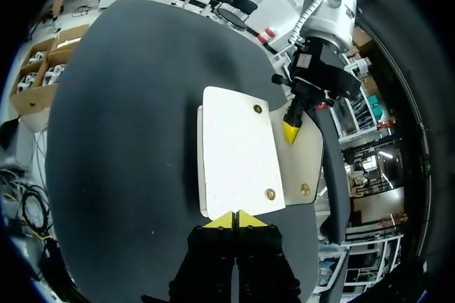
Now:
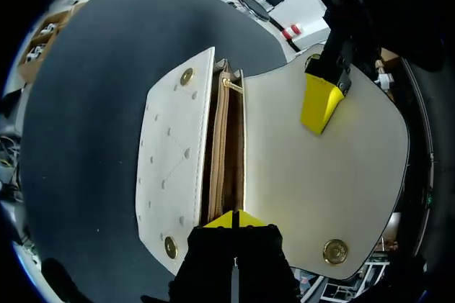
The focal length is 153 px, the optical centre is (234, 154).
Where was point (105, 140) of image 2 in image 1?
[150, 148]
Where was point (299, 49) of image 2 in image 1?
[276, 51]
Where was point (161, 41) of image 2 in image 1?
[176, 61]
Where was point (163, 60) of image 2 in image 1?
[183, 78]
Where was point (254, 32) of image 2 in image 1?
[242, 46]
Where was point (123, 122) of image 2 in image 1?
[163, 131]
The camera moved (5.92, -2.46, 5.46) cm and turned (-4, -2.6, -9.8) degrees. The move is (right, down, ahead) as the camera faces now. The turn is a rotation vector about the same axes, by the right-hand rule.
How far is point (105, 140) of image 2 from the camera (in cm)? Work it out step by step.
Same point in image 1: (150, 148)
Lens distortion: too large to triangulate
Depth by eye ≈ 14.4 cm
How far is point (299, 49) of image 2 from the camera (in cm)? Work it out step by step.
Same point in image 1: (276, 51)
Lens distortion: too large to triangulate
Depth by eye ≈ 264.9 cm
